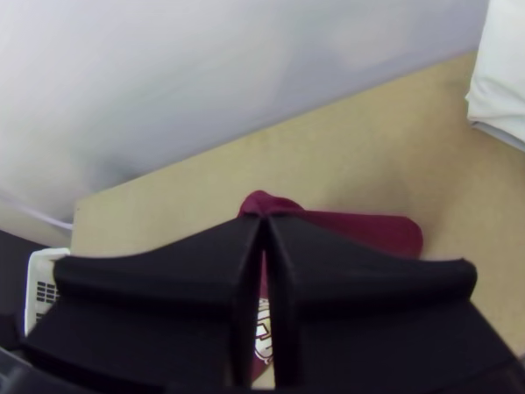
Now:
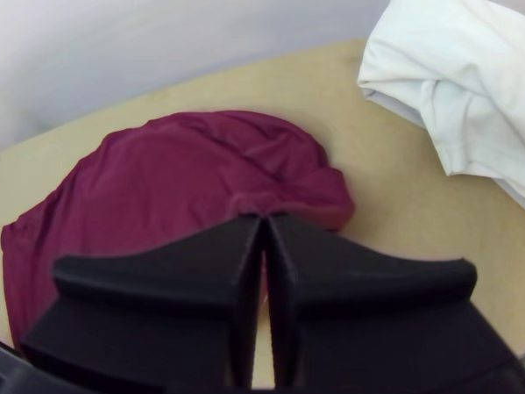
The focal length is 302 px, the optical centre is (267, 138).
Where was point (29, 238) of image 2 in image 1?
hidden
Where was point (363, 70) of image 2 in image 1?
[473, 107]
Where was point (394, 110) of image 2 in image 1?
[497, 136]
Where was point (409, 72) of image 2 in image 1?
[517, 109]
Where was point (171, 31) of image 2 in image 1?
[256, 68]
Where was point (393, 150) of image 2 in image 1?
[501, 177]
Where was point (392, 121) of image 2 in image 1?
[496, 147]
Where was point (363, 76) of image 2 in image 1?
[473, 112]
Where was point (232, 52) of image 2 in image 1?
[320, 80]
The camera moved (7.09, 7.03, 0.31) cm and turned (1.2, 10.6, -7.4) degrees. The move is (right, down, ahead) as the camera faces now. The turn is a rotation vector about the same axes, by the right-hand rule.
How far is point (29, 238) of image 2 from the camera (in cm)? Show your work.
Same point in image 1: hidden, so can't triangulate
Estimated depth ≈ 38.9 cm
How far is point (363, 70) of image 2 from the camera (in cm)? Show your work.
Same point in image 1: (473, 107)
Lens distortion: too large to triangulate
Estimated depth ≈ 31.4 cm
